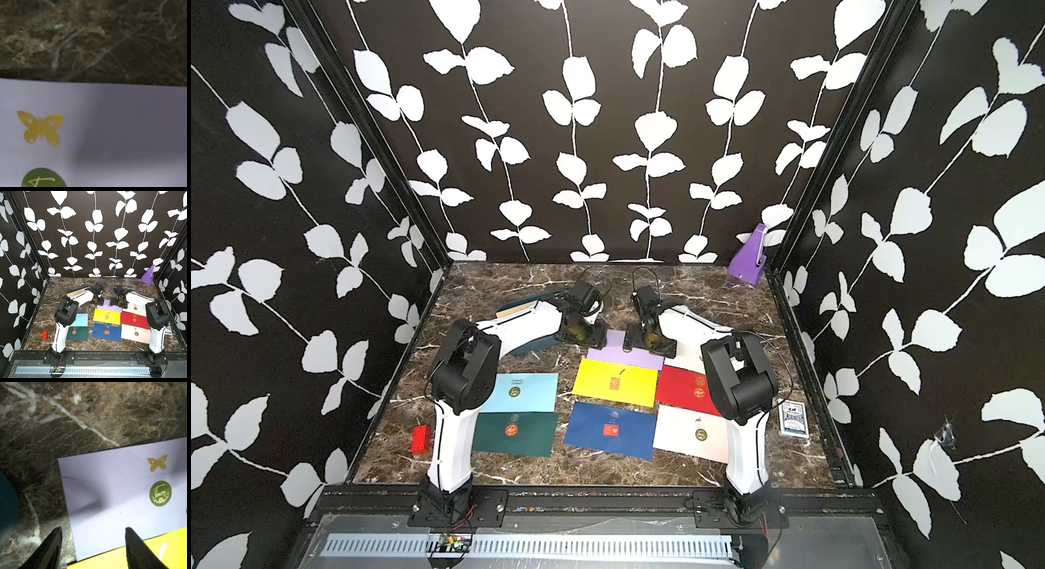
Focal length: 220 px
the spot at pixel 12,66 or the spot at pixel 144,127 in front:
the spot at pixel 144,127
the spot at pixel 87,135 camera distance:
11.5 cm
the spot at pixel 141,174 camera distance:
10.7 cm
